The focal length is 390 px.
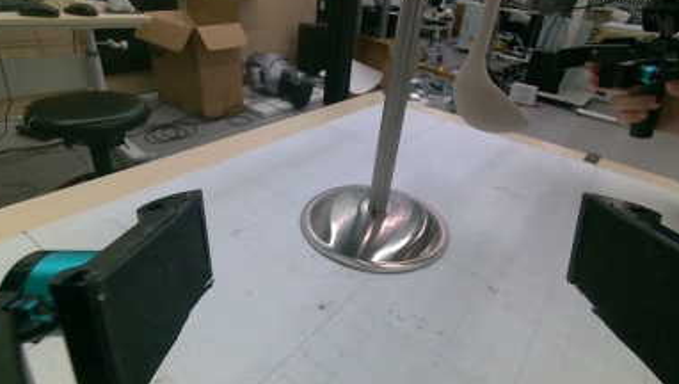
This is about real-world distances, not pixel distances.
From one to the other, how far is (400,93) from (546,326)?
0.222 m

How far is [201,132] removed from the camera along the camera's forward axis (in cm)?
215.7

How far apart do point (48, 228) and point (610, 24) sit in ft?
12.293

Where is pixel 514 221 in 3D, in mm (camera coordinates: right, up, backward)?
(201, -34, -436)

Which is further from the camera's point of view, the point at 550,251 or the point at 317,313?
the point at 550,251

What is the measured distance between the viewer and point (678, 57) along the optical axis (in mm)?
377

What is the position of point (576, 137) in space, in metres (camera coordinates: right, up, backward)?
(1.673, 0.383, -2.650)

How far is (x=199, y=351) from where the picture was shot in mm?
254

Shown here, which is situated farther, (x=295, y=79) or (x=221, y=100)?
(x=295, y=79)

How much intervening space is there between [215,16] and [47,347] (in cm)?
247.8

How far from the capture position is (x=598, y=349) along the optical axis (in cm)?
28.5

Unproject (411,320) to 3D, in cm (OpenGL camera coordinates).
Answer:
(5.5, -9.8, -29.2)

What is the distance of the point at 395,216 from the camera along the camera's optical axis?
0.400 m

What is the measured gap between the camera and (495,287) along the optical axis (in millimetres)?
335

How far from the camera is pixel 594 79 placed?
1.356 ft

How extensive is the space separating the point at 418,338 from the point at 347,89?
1.568 meters

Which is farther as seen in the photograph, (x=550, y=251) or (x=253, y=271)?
(x=550, y=251)

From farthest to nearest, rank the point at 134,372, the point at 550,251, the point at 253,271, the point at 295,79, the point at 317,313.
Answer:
1. the point at 295,79
2. the point at 550,251
3. the point at 253,271
4. the point at 317,313
5. the point at 134,372

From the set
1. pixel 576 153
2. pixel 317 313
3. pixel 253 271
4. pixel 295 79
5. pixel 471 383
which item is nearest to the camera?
pixel 471 383

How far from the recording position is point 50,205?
38.4cm

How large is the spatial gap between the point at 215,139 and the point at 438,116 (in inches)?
62.55

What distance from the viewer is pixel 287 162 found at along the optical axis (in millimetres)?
512

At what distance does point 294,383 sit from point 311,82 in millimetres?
2535
